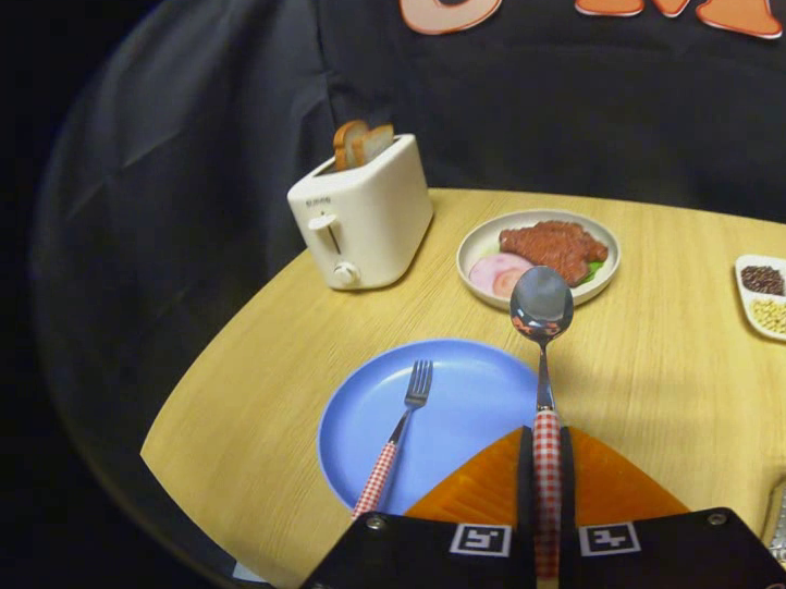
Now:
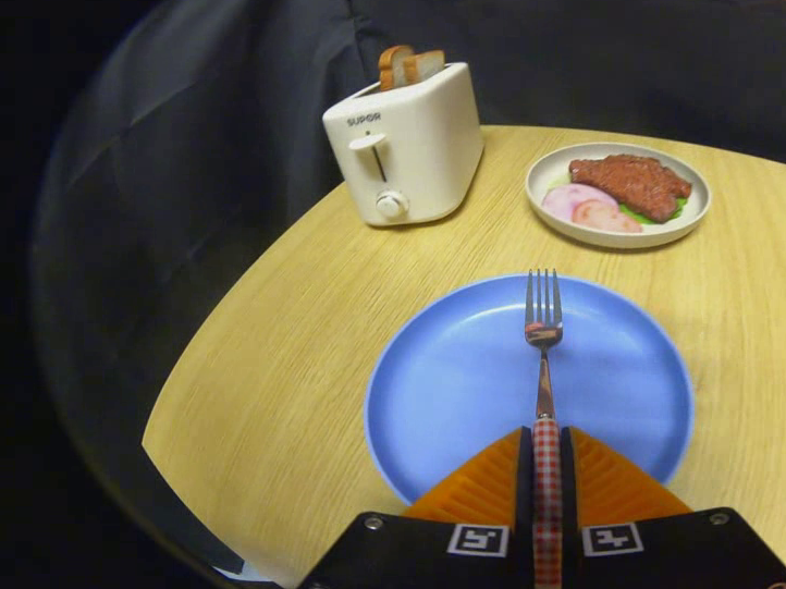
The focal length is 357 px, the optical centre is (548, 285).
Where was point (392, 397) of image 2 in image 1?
[338, 432]
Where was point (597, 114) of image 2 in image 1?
[543, 174]
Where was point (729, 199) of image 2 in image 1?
[648, 257]
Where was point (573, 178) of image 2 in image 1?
[501, 247]
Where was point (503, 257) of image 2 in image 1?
[434, 321]
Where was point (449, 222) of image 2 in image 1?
[395, 288]
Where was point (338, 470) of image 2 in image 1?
[300, 484]
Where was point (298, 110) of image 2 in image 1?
[277, 164]
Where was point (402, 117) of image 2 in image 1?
[349, 200]
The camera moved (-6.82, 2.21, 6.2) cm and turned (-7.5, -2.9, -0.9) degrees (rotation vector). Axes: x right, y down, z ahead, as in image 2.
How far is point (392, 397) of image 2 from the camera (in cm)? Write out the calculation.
Same point in image 1: (338, 432)
Lens distortion: too large to triangulate
Estimated depth ≈ 21.8 cm
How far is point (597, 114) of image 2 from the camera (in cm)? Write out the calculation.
Same point in image 1: (543, 174)
Lens distortion: too large to triangulate
Estimated depth ≈ 65.3 cm
